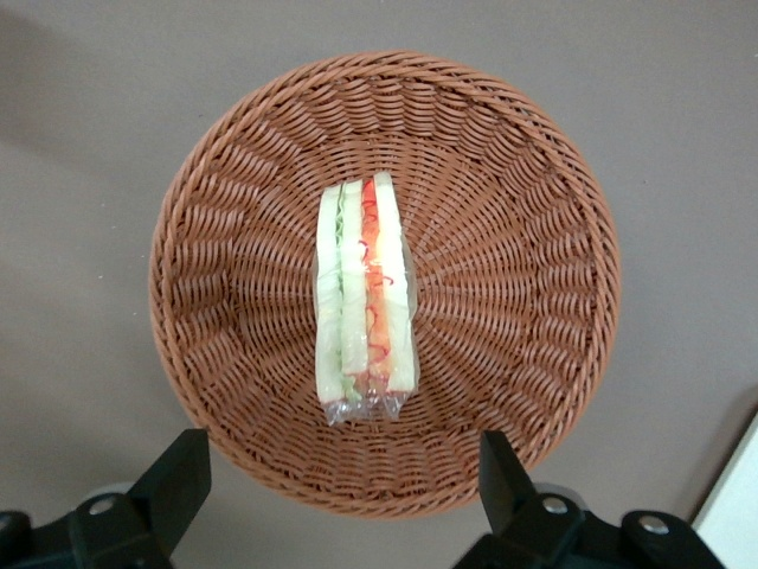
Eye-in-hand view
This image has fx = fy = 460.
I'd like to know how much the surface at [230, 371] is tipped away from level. 58 deg
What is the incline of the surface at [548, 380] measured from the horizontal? 63 deg
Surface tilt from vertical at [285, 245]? 84 deg
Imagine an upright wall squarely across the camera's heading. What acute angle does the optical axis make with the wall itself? 6 deg
